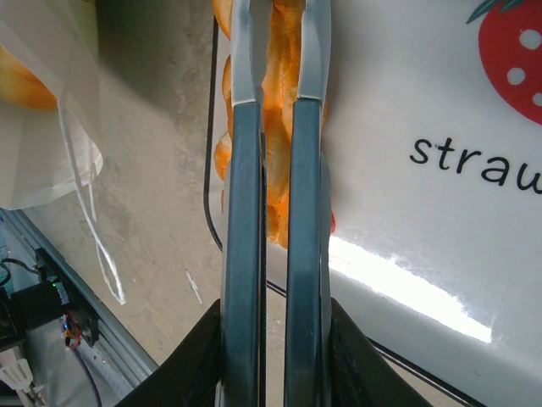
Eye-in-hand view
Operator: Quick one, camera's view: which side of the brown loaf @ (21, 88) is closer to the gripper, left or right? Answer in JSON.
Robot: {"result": "right"}
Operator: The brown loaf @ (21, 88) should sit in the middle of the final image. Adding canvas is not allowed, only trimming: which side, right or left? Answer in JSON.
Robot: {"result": "right"}
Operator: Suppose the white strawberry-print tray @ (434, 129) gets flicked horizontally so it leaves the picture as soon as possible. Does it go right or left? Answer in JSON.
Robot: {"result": "right"}
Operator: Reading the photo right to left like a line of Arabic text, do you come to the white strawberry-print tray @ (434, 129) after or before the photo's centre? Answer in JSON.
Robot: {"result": "before"}
